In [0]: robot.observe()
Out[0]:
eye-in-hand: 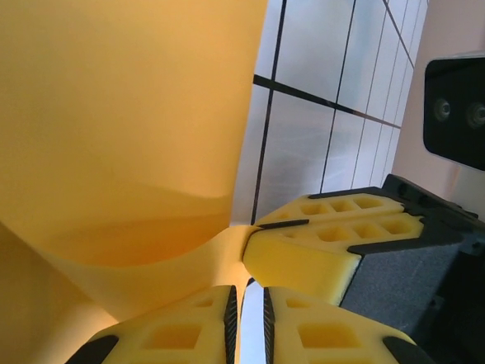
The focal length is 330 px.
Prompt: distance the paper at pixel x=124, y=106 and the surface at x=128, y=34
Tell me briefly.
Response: About 0.018 meters, straight-line.

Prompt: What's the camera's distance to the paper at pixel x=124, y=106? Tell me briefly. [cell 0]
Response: Looks like 0.085 meters.

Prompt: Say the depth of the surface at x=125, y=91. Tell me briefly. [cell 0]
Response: Looks like 0.084 meters.

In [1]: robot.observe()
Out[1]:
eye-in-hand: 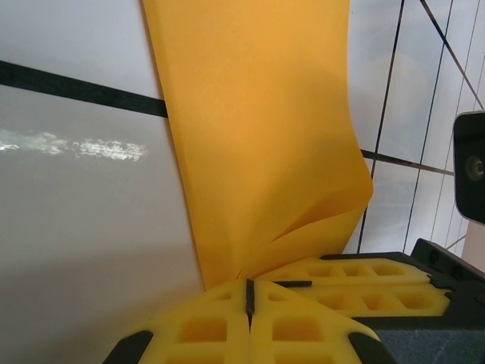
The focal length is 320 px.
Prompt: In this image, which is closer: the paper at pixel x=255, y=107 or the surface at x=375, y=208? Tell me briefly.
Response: The paper at pixel x=255, y=107, it seems.

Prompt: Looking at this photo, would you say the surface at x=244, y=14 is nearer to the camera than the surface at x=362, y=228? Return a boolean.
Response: True

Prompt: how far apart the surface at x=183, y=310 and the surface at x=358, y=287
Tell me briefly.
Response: approx 0.060 meters

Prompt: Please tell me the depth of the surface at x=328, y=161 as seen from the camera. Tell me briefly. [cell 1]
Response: Roughly 0.136 meters.

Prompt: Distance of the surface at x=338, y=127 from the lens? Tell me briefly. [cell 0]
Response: 0.248 meters, roughly.

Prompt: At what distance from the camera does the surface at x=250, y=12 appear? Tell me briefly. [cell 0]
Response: Estimated at 0.122 meters.

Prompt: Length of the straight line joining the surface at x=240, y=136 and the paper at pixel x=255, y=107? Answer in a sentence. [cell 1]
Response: It's about 0.011 meters.

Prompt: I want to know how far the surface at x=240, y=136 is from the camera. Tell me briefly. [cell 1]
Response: Maybe 0.097 meters.

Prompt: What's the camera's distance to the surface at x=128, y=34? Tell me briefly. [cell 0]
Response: 0.081 meters or so.

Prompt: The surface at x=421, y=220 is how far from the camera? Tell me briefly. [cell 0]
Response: Depth: 0.121 meters.

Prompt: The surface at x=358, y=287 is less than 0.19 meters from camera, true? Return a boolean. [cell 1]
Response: True

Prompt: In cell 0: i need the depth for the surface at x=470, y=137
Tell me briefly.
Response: Somewhere near 0.124 meters.

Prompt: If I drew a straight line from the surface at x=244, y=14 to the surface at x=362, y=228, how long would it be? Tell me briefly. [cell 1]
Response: Around 0.140 meters, point to point.

